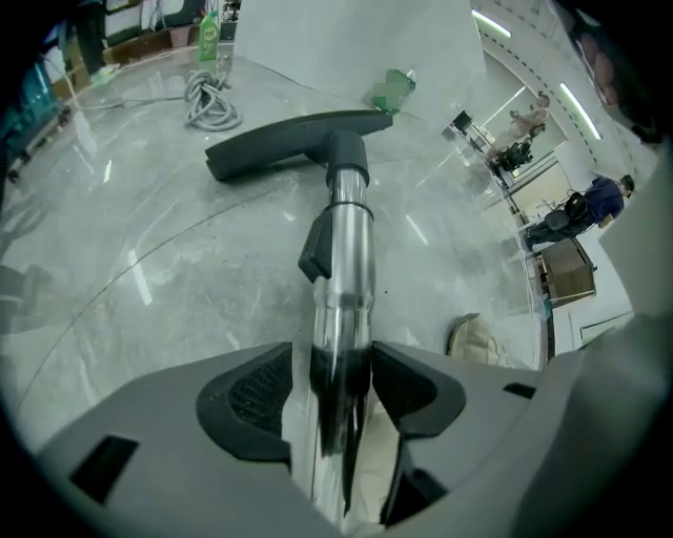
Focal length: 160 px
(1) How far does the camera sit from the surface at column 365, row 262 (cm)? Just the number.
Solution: 10.3
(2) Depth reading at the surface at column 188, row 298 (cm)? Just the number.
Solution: 10.1
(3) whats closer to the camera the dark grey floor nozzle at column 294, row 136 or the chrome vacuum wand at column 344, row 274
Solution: chrome vacuum wand
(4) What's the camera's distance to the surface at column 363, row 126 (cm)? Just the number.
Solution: 16.8
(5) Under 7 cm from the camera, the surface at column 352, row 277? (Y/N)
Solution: N.
